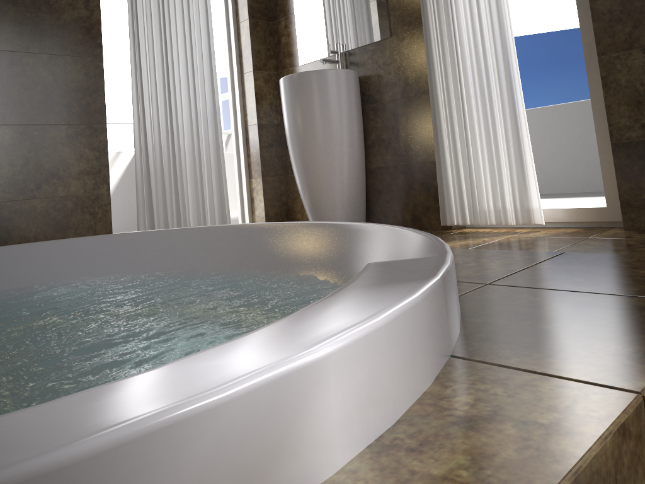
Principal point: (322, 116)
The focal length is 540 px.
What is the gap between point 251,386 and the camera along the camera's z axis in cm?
35

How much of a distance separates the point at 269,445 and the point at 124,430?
0.10 meters

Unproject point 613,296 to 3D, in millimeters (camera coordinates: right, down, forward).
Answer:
(419, 259, 785)

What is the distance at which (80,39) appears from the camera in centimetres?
286

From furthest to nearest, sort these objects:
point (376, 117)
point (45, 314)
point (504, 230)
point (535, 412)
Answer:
1. point (376, 117)
2. point (504, 230)
3. point (45, 314)
4. point (535, 412)

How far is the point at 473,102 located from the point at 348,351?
2368 mm

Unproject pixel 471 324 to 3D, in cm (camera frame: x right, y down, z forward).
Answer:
(20, 27, 71)

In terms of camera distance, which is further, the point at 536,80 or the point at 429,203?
the point at 536,80

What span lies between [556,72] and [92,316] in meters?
16.8

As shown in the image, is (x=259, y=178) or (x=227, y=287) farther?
(x=259, y=178)

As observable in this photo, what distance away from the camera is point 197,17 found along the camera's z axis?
3.33 meters

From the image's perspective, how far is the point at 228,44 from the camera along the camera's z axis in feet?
12.3

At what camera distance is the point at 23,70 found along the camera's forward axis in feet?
8.68

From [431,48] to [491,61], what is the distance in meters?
0.34

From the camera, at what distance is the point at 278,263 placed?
1.53 metres

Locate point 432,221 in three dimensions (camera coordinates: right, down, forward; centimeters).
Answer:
(57, 55, 284)

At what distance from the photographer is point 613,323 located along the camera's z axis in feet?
2.18

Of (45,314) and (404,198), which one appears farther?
(404,198)

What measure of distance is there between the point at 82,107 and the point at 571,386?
2.76 m

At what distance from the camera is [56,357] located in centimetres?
89

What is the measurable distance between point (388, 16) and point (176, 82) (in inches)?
50.6

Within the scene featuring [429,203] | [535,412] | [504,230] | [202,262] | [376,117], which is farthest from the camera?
[376,117]

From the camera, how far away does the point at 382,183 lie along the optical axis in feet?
10.1
